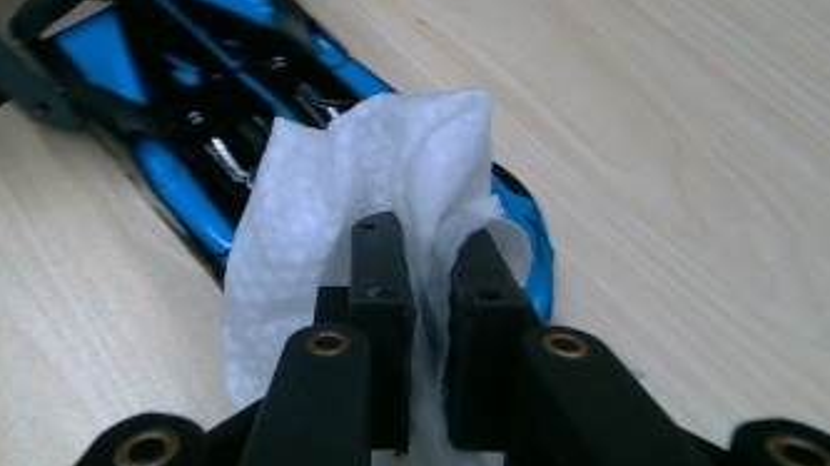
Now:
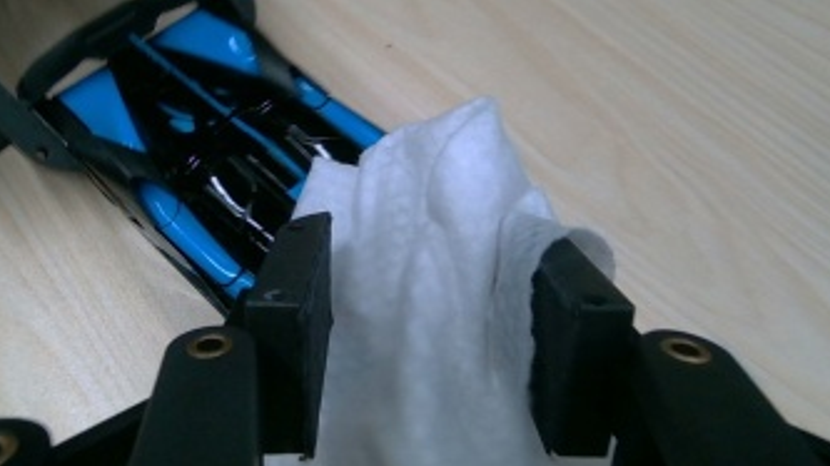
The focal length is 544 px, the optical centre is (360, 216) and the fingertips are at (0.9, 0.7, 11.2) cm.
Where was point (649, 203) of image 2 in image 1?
[707, 205]
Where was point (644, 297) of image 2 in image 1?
[702, 311]
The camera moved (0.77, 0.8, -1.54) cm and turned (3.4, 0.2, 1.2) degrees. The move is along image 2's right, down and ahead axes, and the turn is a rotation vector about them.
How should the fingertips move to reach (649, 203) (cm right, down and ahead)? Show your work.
Match in image 1: (707, 205)
Lens distortion: small
Without the rotation = (707, 205) rotated by (-3.4, -0.2, -1.2) degrees = (704, 230)
Shift in x = 704 - 649 = 55 px
Pixels from centre = 704 - 360 = 344 px
Depth = (focal length × move right - pixels from centre × move ahead) / shift = (544 × 0.77 - 344 × (-1.54)) / 55 = (418.88 - (-529.76)) / 55 = 948.64 / 55 = 17.2 cm
Right of the camera = (x - centre x) × depth / focal length = (649 - 360) × 17.2 / 544 = 9.1 cm
Down from the camera = (y - centre y) × depth / focal length = (203 - 216) × 17.2 / 544 = -0.4 cm
Offset = (right, down, depth) - fingertips = (9.1, -0.4, 17.2) - (0.9, 0.7, 11.2) = (8.2, -1.1, 6.0) cm
Is that point where the fingertips would close? no
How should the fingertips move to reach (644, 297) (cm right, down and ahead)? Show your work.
Match in image 1: (702, 311)
Lens distortion: small
Without the rotation = (702, 311) rotated by (-3.4, -0.2, -1.2) degrees = (706, 337)
Shift in x = 706 - 644 = 62 px
Pixels from centre = 706 - 360 = 346 px
Depth = (focal length × move right - pixels from centre × move ahead) / shift = (544 × 0.77 - 346 × (-1.54)) / 62 = (418.88 - (-532.84)) / 62 = 951.72 / 62 = 15.4 cm
Right of the camera = (x - centre x) × depth / focal length = (644 - 360) × 15.4 / 544 = 8.0 cm
Down from the camera = (y - centre y) × depth / focal length = (297 - 216) × 15.4 / 544 = 2.3 cm
Offset = (right, down, depth) - fingertips = (8.0, 2.3, 15.4) - (0.9, 0.7, 11.2) = (7.1, 1.6, 4.2) cm
Is that point where the fingertips would close? no
